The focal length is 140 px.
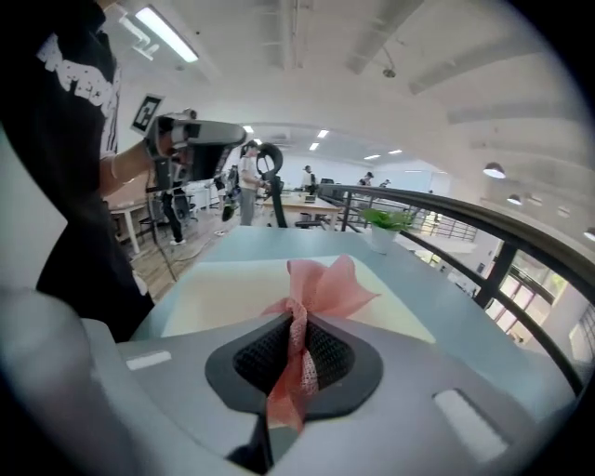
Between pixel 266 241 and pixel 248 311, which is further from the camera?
pixel 266 241

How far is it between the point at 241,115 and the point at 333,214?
2.81 metres

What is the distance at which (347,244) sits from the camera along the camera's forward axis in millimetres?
553

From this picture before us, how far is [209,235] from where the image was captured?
2.45 meters

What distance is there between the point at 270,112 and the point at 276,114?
13.7 centimetres

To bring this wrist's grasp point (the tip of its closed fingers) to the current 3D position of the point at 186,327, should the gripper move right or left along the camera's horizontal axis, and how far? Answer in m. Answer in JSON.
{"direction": "left", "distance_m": 0.169}

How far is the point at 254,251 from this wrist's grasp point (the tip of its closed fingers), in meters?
0.35

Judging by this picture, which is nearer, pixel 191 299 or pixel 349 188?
pixel 191 299

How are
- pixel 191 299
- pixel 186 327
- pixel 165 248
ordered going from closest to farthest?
pixel 186 327 → pixel 191 299 → pixel 165 248

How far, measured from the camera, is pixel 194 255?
179.1 cm

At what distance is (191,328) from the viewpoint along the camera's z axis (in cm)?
16.9

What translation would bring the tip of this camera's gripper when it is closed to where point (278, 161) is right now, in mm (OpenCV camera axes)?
(-81, -433, 498)

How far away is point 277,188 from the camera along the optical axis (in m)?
0.57

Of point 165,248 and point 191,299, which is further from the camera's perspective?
point 165,248

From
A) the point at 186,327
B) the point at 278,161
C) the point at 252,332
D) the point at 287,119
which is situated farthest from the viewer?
the point at 287,119

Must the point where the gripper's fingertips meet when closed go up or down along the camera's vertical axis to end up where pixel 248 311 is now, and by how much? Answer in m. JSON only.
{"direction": "down", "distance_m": 0.068}

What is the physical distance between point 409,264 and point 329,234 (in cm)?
35.2

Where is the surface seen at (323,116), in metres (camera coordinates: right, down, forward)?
(0.545, -2.540, 2.264)

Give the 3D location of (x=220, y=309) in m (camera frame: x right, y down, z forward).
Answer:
(-0.135, 0.119, 0.218)

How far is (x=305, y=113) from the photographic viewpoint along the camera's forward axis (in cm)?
222.8

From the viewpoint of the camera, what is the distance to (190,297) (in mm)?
229

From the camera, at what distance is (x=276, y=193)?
1.909 ft

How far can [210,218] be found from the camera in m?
3.46

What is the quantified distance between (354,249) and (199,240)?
262.7 centimetres

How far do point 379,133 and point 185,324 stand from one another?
396.9cm

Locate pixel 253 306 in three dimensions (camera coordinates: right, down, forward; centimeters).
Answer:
(-7.8, 11.5, 23.3)

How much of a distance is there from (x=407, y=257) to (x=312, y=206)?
1.05m
